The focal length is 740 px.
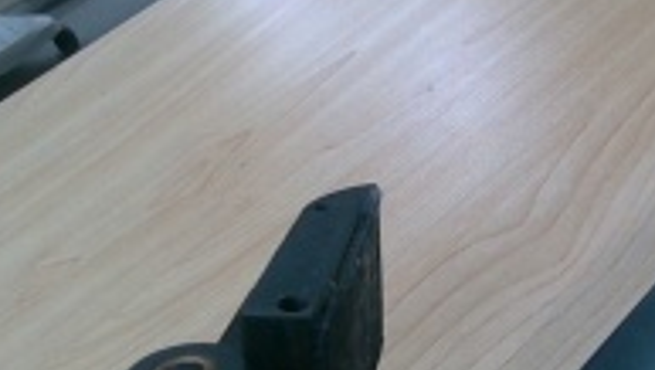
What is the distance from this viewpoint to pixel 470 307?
0.866 feet

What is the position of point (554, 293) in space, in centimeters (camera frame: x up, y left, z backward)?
(-3.9, -8.1, -25.3)

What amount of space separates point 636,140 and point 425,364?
0.126 meters

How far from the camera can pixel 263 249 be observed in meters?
0.326

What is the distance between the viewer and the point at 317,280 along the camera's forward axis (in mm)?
80

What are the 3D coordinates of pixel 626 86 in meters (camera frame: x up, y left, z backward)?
(0.044, -0.131, -0.309)

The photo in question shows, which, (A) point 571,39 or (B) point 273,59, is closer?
(A) point 571,39

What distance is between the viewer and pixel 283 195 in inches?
13.60

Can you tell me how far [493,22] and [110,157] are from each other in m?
0.216

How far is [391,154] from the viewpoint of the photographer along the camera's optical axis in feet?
1.106

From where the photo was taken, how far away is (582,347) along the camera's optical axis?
234 millimetres

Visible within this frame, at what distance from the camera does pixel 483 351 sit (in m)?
0.249

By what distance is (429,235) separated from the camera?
296 millimetres

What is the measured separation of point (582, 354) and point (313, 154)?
6.64 inches

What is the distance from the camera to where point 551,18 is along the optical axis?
36.2 centimetres

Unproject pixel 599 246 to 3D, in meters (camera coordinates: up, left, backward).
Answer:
(-0.023, -0.100, -0.259)

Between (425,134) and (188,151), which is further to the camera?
(188,151)

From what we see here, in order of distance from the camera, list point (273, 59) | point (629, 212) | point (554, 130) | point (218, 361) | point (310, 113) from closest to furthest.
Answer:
point (218, 361), point (629, 212), point (554, 130), point (310, 113), point (273, 59)

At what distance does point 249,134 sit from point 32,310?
0.127m

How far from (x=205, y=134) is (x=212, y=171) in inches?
1.23

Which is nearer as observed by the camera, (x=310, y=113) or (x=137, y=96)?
(x=310, y=113)

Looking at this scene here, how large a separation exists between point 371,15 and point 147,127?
13.8 cm

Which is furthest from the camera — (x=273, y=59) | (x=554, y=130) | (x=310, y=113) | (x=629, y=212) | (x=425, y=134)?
(x=273, y=59)
